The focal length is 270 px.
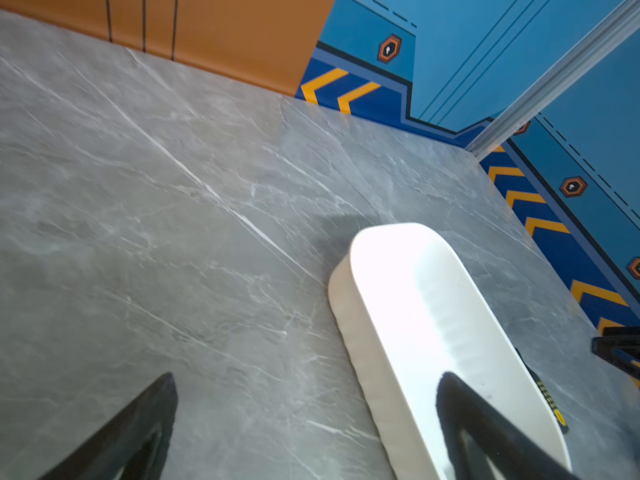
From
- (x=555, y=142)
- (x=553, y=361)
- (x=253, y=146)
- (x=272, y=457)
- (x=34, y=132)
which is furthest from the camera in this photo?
(x=555, y=142)

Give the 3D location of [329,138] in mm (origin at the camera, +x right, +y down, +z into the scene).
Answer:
(14, -160, 452)

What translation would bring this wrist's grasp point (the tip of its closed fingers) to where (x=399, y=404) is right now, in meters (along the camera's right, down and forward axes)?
(0.061, 0.064, 0.106)

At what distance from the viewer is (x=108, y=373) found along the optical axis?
0.575 feet

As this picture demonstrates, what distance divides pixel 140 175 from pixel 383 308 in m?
0.289

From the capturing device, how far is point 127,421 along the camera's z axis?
0.225 feet

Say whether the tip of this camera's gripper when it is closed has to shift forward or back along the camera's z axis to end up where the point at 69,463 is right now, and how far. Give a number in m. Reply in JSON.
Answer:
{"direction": "back", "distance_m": 0.038}

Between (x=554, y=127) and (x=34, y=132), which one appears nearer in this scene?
(x=34, y=132)

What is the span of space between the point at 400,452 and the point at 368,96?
537mm

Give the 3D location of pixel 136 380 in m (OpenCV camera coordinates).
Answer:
(-0.125, 0.090, 0.180)

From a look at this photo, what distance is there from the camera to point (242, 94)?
1.331 ft

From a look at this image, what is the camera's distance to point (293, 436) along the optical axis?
0.209 m

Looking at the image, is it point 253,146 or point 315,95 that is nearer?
point 253,146

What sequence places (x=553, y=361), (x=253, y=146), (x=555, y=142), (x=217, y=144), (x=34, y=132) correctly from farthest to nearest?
(x=555, y=142), (x=553, y=361), (x=253, y=146), (x=217, y=144), (x=34, y=132)

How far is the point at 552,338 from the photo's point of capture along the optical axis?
463 millimetres

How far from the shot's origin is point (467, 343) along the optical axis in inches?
12.60

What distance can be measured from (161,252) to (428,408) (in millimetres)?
293

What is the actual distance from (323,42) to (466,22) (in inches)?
10.62

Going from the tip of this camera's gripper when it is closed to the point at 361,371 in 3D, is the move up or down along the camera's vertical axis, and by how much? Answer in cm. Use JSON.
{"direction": "down", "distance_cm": 5.9}

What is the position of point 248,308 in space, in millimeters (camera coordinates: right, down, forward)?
(-66, 58, 242)

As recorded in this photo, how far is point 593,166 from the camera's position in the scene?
0.631 meters

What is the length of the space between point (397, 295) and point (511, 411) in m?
0.154

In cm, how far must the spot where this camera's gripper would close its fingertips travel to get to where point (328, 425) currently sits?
16.1

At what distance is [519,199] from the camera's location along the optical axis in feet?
2.453

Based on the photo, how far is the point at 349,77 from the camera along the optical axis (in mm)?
492

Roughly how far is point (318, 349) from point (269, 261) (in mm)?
94

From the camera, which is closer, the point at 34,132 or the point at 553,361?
the point at 34,132
